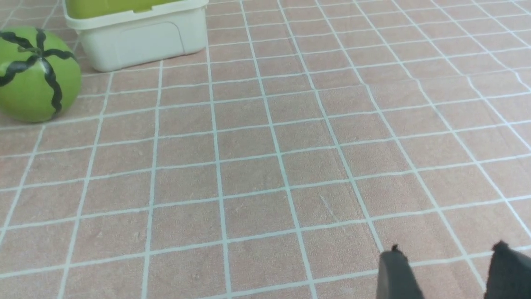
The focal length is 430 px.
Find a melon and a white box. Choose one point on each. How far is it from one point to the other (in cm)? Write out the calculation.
Melon: at (27, 73), depth ≈ 33.4 cm
White box: at (139, 37), depth ≈ 42.8 cm
Difference in the image plane ≈ 8.1 cm
Depth difference = 42.8 - 33.4 = 9.4 cm
Distance = √(difference in the image plane² + depth difference²) = √(8.1² + 9.4²) = 12.4 cm
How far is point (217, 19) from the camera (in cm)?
53.3
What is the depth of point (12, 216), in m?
0.30
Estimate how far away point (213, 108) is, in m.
0.39
